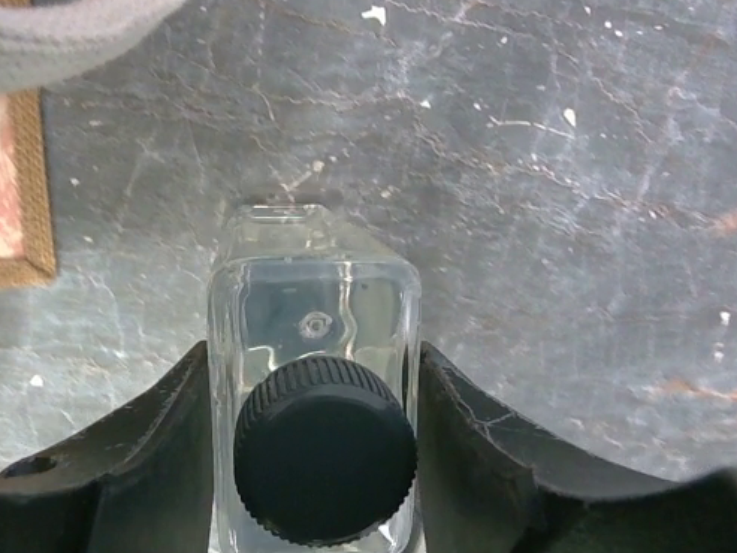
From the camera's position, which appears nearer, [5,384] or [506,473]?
[506,473]

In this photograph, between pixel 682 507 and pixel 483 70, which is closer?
pixel 682 507

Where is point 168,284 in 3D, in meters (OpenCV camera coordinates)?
(-0.095, 0.004, 0.271)

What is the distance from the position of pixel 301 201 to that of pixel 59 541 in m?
0.236

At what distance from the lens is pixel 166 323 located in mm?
274

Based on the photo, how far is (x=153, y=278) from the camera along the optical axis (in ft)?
0.880

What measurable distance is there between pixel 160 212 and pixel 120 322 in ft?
0.183

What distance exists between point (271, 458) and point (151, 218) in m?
0.182

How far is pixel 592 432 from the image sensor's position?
353 mm

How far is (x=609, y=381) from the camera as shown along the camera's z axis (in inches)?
13.70

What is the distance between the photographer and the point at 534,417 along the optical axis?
0.340 metres

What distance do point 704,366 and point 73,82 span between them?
14.80 inches

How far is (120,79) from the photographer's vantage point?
247 millimetres

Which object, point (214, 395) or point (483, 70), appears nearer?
point (214, 395)

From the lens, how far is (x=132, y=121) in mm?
252

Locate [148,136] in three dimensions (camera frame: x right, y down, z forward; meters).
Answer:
(-0.098, -0.062, 0.255)

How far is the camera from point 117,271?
263 mm
